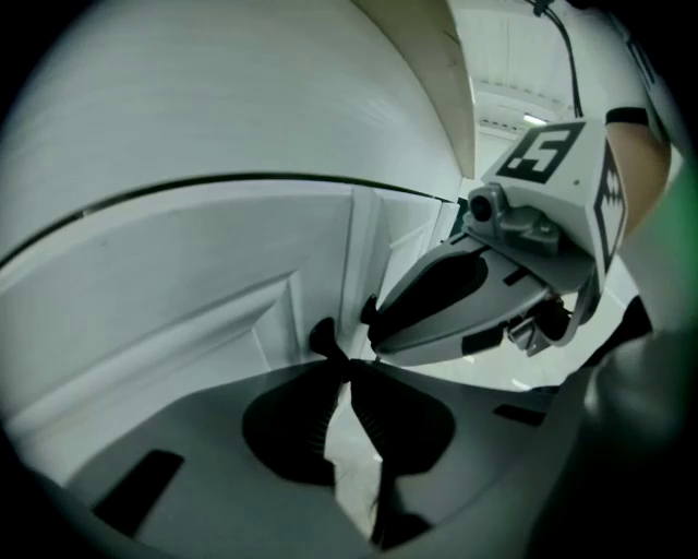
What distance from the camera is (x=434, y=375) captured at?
2.082 ft

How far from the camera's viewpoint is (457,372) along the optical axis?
64.1 centimetres

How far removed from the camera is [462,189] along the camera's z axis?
473mm

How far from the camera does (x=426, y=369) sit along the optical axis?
25.69 inches

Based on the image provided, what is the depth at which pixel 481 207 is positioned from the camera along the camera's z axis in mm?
99

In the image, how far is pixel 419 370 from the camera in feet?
2.112

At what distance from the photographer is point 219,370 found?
0.064 meters
